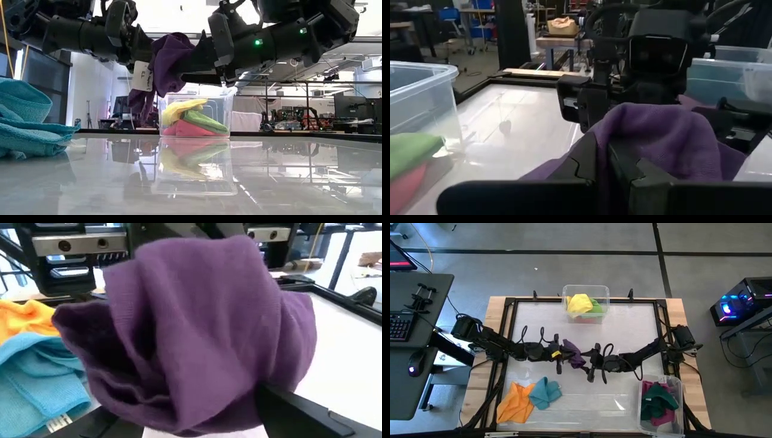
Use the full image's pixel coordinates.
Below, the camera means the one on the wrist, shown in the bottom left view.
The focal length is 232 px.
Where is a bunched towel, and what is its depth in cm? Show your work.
Position in the image: (193, 330)
Endpoints: (105, 407), (271, 277)
Span in pixels = sqrt((271 - 105)^2 + (407 - 277)^2) = 211 px
Real span: about 7.2 cm
Distance = focal length * real span / span in pixels = 232 * 7.2 / 211 = 7.9 cm
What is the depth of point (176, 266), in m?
0.073
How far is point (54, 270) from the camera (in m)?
0.142
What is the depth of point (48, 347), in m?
0.256
